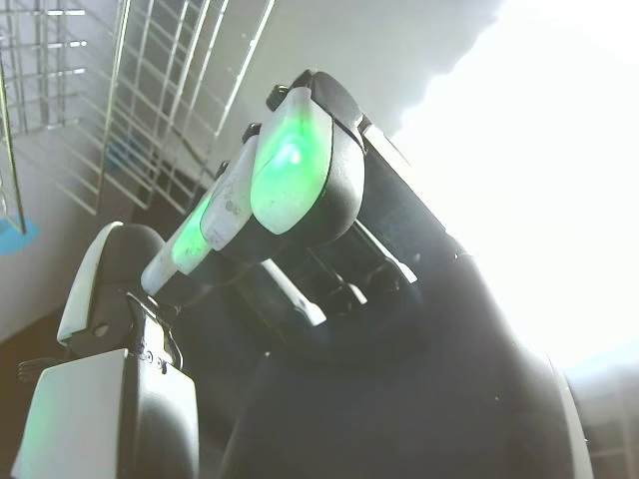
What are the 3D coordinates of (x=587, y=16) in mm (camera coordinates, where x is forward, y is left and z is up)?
(302, -239, 223)

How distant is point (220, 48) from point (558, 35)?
36.7 centimetres

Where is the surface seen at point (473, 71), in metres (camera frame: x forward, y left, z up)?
(0.346, -0.145, 0.190)

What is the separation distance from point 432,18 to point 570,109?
0.181 m

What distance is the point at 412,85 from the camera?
36.5 cm

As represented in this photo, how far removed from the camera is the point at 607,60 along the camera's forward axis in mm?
320

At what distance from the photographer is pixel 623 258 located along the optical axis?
0.462 meters

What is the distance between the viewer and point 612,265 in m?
0.473

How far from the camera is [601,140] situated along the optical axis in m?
0.368

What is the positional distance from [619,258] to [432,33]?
41.2 centimetres

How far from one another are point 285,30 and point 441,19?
16.8 centimetres

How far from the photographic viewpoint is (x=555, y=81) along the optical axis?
340 millimetres

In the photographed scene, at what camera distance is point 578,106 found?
350 millimetres

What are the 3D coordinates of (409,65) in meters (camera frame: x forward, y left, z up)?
(0.354, -0.078, 0.201)

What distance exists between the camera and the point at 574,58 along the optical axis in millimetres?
324

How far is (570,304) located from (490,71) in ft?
1.324

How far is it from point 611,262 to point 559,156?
20.7 cm

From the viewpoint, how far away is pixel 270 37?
1.207ft
